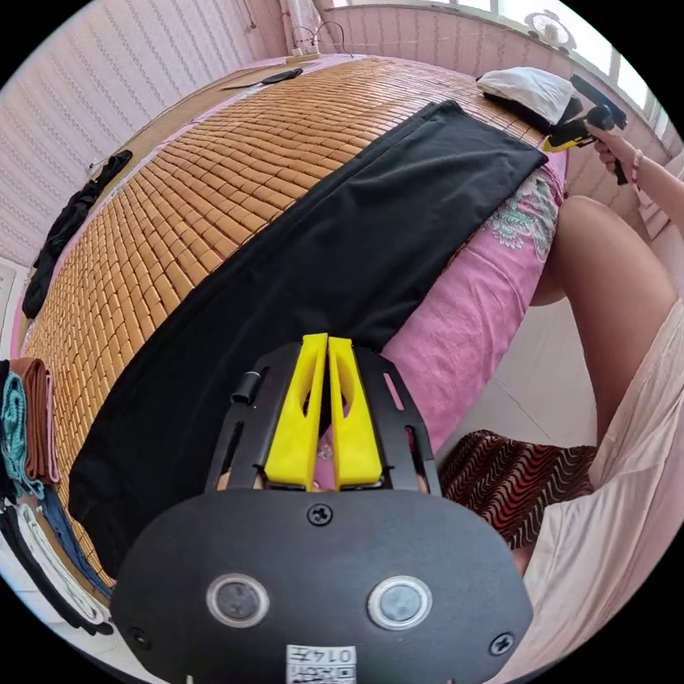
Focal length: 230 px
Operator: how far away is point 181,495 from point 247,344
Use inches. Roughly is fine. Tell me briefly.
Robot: About 7 inches, straight-line.
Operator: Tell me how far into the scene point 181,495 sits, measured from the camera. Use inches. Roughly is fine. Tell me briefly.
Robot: About 7 inches from the camera.
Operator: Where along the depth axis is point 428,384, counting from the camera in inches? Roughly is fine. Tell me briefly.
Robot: That's 8 inches.
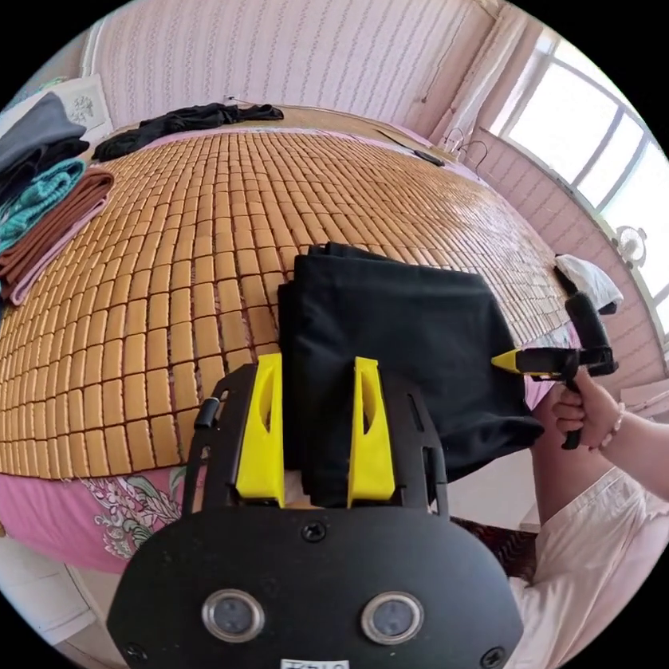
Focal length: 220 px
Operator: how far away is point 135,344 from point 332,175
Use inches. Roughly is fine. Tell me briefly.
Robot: About 20 inches, straight-line.
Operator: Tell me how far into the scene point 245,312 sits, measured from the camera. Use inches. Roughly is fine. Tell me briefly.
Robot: About 8 inches from the camera.
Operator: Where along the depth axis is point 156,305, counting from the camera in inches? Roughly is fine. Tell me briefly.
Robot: That's 8 inches.
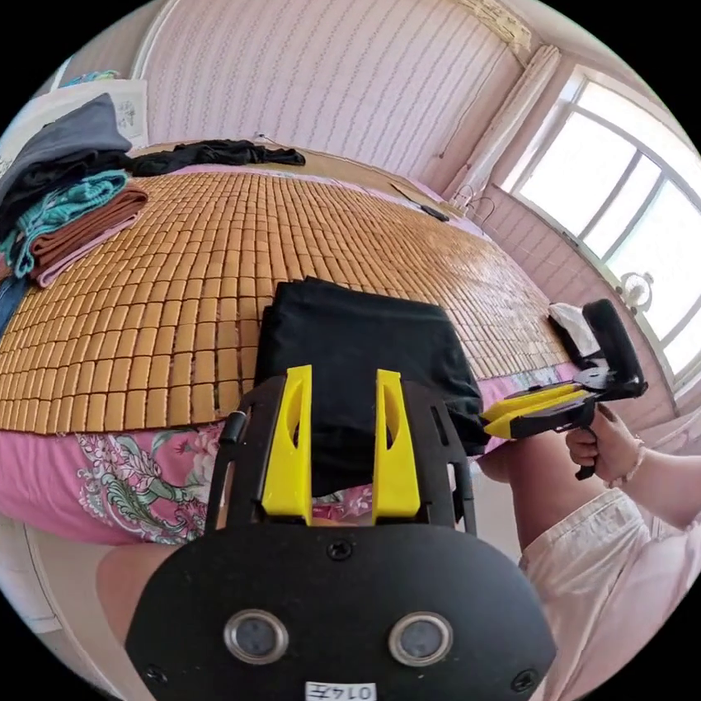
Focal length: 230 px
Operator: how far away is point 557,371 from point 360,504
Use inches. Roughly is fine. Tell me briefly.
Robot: About 28 inches, straight-line.
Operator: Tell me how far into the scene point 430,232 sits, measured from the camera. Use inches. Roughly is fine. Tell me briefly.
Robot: About 32 inches from the camera.
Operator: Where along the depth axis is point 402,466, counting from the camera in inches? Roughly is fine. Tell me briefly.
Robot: That's 3 inches.
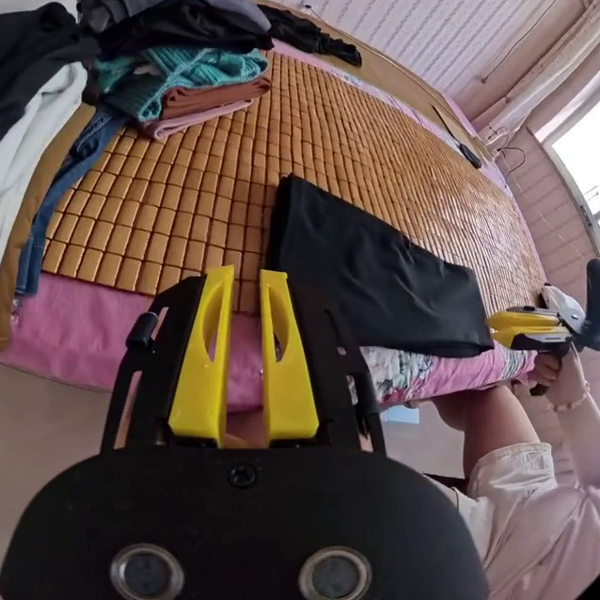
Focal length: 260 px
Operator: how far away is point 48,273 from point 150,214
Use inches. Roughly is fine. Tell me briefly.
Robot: About 6 inches, straight-line.
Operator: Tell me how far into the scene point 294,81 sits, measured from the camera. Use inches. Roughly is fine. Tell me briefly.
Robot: About 24 inches from the camera.
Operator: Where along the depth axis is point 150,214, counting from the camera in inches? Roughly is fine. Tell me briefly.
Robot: That's 12 inches.
